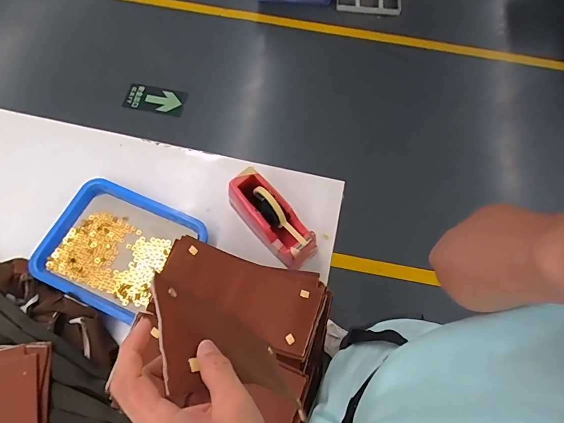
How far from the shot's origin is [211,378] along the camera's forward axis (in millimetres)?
262

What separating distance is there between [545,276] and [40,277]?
748mm

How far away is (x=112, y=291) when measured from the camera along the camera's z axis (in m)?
0.675

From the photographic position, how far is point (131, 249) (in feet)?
2.313

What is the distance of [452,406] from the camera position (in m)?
0.292

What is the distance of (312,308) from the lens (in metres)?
0.573

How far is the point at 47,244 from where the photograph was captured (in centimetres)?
69.1

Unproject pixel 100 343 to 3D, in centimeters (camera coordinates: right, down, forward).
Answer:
(-31.5, 22.7, 62.8)

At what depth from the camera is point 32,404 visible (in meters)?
0.564

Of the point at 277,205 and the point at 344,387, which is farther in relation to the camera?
the point at 277,205

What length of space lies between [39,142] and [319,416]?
0.775 metres

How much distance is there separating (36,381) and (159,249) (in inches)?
10.97

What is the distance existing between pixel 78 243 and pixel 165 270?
0.254 metres

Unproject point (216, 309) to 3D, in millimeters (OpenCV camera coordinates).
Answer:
(-103, 153, 568)

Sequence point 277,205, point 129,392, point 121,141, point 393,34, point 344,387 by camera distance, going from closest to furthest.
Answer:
point 129,392
point 344,387
point 277,205
point 121,141
point 393,34

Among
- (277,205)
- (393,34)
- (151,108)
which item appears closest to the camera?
(277,205)

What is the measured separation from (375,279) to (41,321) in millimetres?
1120

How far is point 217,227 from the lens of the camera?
732 mm

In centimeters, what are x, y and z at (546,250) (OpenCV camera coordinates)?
(12.9, 1.9, 18.0)

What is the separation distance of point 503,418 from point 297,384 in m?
0.311

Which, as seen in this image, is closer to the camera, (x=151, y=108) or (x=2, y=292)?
(x=2, y=292)

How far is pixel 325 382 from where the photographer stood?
1.916 feet

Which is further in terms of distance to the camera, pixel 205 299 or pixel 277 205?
pixel 277 205
